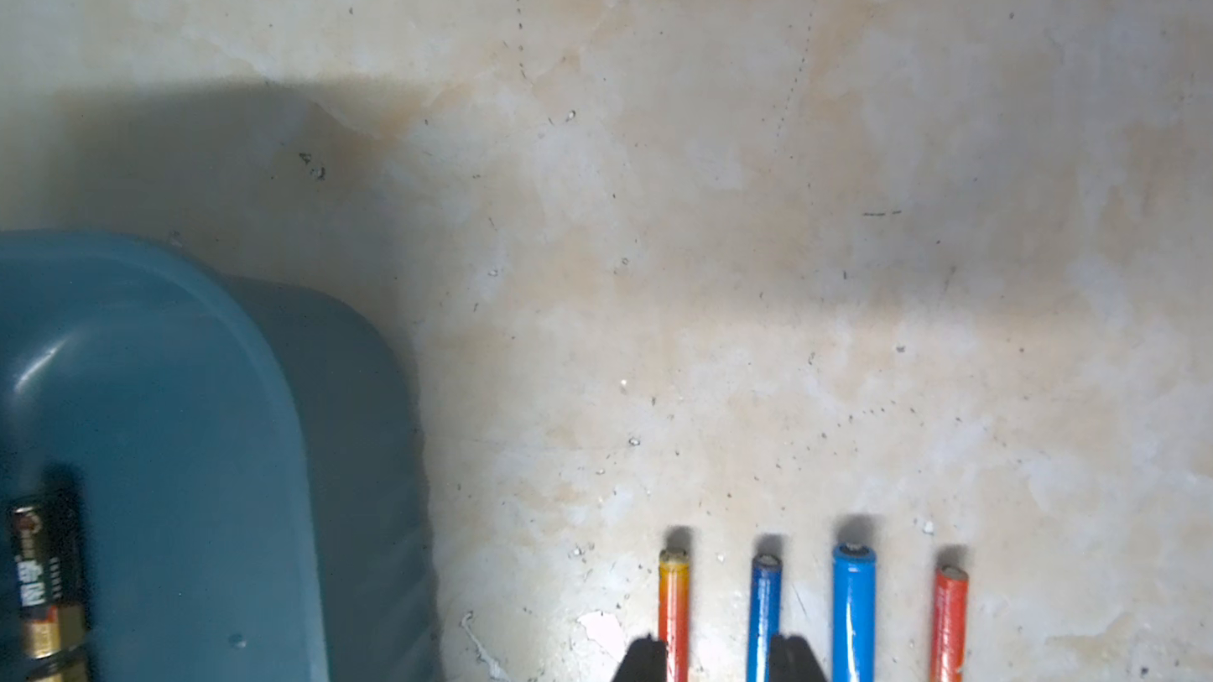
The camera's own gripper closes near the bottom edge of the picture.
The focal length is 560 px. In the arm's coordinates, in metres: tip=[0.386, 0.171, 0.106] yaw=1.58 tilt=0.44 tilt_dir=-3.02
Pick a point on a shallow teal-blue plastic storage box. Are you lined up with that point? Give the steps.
Shallow teal-blue plastic storage box: at (219, 398)
Going straight down, the gripper lands at: (708, 507)
Error right in the picture: about -0.165 m
Error up in the picture: about 0.033 m
Picture right, in the arm's axes = (cos(yaw), sin(yaw)) = (cos(1.58), sin(1.58)) = (-0.009, 1.000)
Picture up, in the arm's axes = (-sin(yaw), cos(yaw)) = (-1.000, -0.009)
Move = error right * picture right + error up * picture up = -0.165 * (-0.009, 1.000) + 0.033 * (-1.000, -0.009) = (-0.032, -0.165) m
Target = tip + move = (0.386, 0.171) + (-0.032, -0.165) = (0.354, 0.006) m
Distance to move = sqrt((-0.032)^2 + (-0.165)^2) = 0.168 m
Lined up (within 0.02 m)? 0.168 >= 0.02, so no
